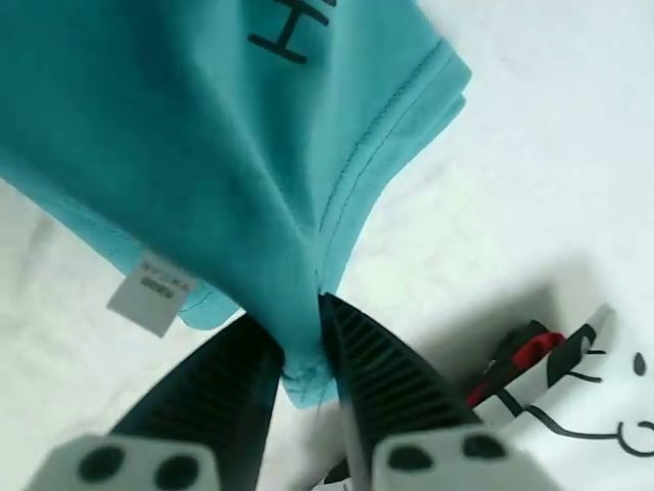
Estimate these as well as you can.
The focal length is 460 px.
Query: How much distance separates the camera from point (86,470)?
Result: About 7.0 centimetres
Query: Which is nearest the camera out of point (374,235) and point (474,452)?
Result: Point (474,452)
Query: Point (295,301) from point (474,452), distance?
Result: About 6.5 centimetres
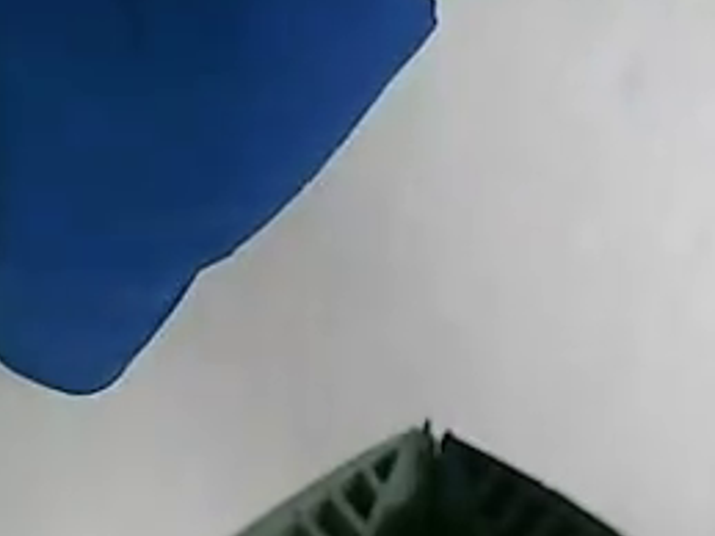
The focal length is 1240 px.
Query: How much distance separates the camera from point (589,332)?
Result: About 25.1 centimetres
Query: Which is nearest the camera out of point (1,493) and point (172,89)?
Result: Point (172,89)
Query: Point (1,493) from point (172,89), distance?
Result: About 11.9 centimetres
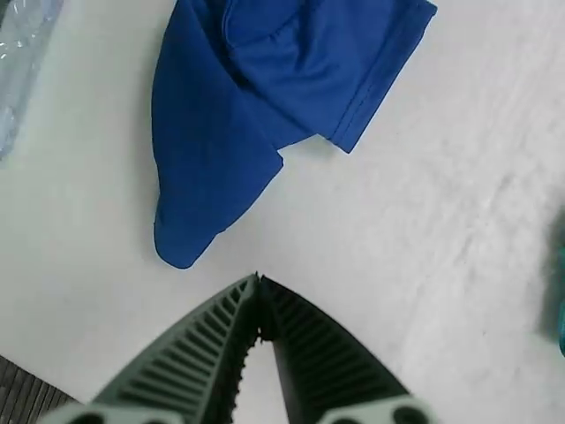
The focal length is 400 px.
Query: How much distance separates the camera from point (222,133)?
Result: About 24.4 centimetres
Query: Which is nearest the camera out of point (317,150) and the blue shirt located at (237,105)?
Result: The blue shirt located at (237,105)
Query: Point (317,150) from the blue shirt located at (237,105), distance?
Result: About 7.0 centimetres
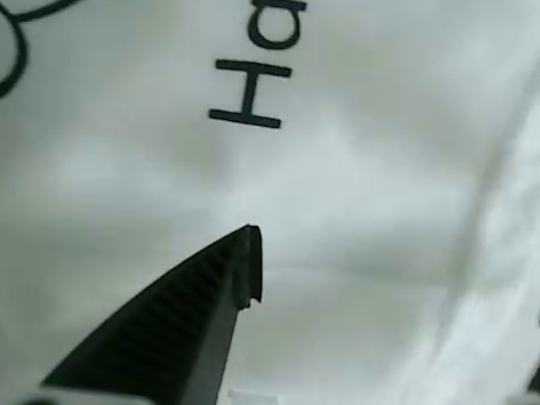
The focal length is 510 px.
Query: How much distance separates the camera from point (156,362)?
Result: About 9.1 centimetres
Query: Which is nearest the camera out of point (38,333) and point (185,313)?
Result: Point (185,313)
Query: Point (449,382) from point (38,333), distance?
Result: About 15.8 centimetres
